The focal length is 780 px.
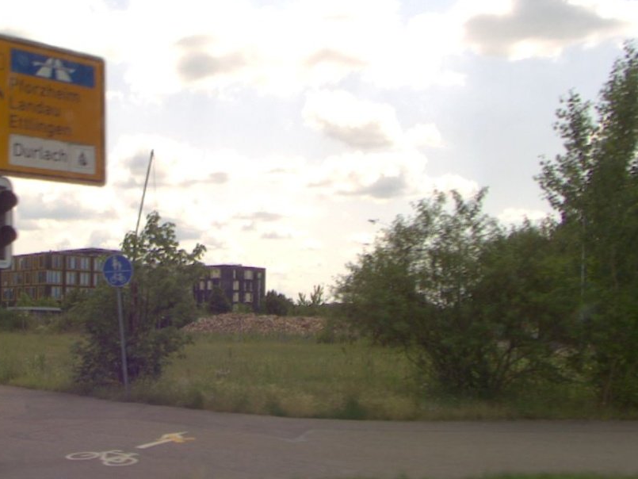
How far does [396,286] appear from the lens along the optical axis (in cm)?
1419

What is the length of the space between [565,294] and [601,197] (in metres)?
2.25

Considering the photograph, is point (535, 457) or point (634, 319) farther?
point (634, 319)

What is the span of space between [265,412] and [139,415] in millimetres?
2137

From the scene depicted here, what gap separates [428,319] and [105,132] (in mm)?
7955

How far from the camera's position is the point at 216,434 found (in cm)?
1091

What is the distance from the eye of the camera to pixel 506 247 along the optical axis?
14624mm

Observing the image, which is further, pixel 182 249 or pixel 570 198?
pixel 182 249

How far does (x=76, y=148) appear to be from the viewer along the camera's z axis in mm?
8884

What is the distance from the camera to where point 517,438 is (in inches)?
473

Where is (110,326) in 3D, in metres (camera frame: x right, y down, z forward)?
(-4.35, 1.73, 15.79)

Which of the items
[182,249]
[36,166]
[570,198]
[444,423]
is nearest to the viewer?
[36,166]

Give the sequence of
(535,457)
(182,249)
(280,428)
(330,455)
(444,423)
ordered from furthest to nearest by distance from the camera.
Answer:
(182,249), (444,423), (280,428), (535,457), (330,455)

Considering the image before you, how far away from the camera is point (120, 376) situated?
15678 mm

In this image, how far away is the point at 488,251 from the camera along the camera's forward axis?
14983mm

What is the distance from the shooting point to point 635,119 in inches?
614

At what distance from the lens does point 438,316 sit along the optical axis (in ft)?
49.2

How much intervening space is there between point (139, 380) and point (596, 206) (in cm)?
970

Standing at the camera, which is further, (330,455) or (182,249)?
(182,249)

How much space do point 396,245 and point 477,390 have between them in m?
3.03

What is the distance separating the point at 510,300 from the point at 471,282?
1399 mm

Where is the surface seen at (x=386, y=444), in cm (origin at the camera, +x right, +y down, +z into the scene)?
(89, 270, 1086)

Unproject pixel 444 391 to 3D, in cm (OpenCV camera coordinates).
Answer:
(224, 271, 1494)
